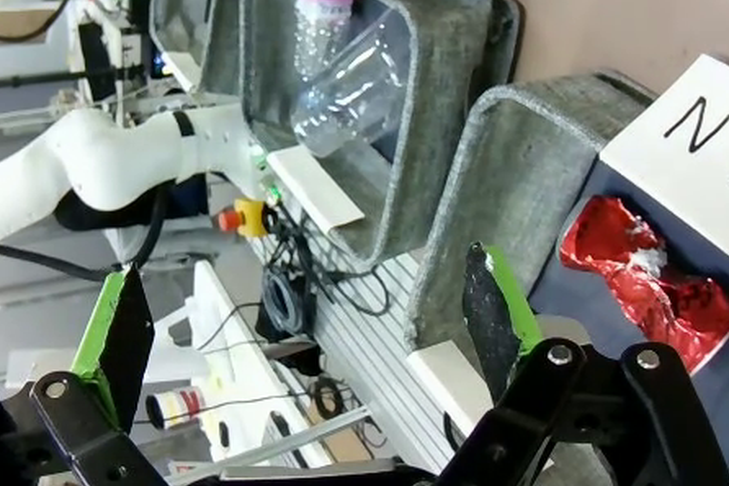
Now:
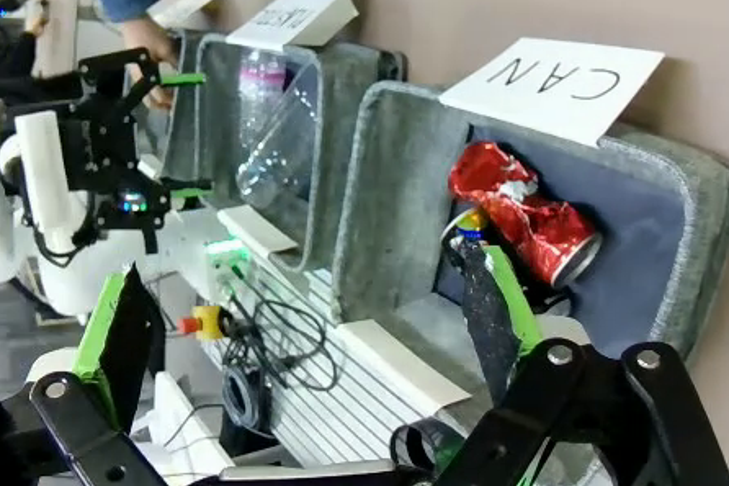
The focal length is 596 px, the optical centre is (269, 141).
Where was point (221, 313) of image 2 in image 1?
[265, 210]
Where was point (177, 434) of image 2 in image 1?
[217, 333]
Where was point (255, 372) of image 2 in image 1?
[301, 277]
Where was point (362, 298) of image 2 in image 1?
[440, 314]
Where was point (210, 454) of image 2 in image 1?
[249, 354]
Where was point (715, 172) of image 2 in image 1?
out of view
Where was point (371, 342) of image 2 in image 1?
[447, 368]
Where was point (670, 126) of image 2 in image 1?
out of view
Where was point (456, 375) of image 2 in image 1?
hidden
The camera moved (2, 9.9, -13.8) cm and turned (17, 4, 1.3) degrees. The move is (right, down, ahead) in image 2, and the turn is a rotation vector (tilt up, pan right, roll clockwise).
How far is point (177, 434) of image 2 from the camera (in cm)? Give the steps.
Same point in image 1: (217, 333)
Lens distortion: too large to triangulate
Depth by eye ≈ 118.0 cm
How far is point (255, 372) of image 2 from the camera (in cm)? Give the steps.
Same point in image 1: (301, 277)
Lens distortion: too large to triangulate
Depth by eye ≈ 106.4 cm
